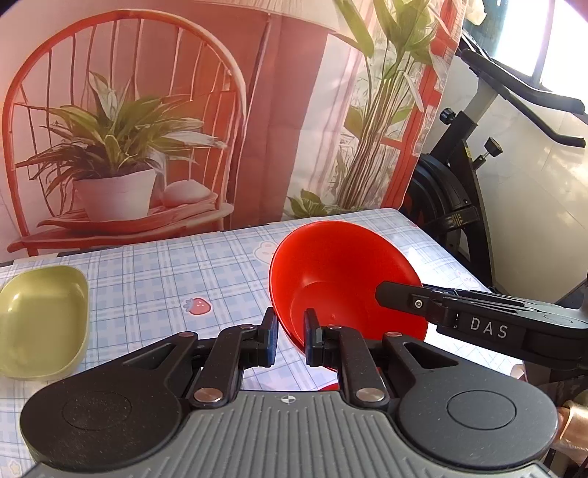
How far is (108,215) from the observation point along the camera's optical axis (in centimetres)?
39.0

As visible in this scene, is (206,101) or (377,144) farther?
(377,144)

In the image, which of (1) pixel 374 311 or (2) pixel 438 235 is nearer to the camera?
(1) pixel 374 311

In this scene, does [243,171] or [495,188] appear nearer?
[243,171]

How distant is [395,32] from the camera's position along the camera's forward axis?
38.6cm

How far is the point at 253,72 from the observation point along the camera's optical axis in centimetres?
35.8

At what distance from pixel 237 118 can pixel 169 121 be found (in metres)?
0.111

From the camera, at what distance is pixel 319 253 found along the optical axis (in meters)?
0.202

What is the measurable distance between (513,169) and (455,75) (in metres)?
0.393

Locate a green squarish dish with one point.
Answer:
(40, 320)

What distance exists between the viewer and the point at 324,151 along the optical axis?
0.534 meters

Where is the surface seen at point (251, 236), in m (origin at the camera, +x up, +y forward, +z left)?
(0.018, 0.415, 0.056)

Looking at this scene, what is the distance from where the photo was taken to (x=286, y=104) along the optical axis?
42.6 centimetres

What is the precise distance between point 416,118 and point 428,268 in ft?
1.268

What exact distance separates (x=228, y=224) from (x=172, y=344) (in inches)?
18.96

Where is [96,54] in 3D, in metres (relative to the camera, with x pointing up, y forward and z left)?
(0.255, 0.223, 0.252)

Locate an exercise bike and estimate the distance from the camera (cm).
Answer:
(468, 178), 64.7 cm

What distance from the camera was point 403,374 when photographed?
0.070 m

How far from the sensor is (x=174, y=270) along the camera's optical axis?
32.9 centimetres

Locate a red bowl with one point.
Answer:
[341, 272]
